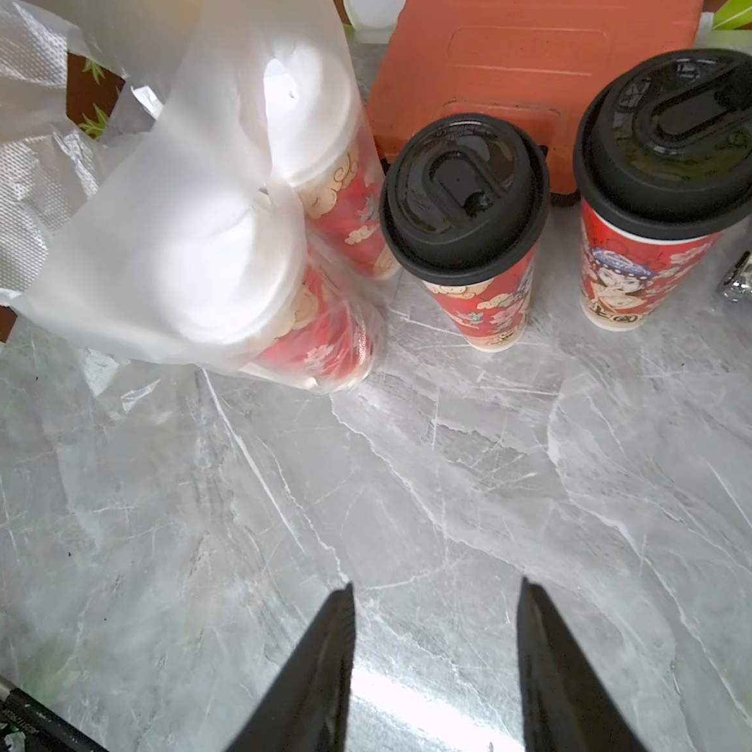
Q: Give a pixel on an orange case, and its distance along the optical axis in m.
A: (540, 44), 0.37 meters
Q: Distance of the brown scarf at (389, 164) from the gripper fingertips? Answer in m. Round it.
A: not in the image
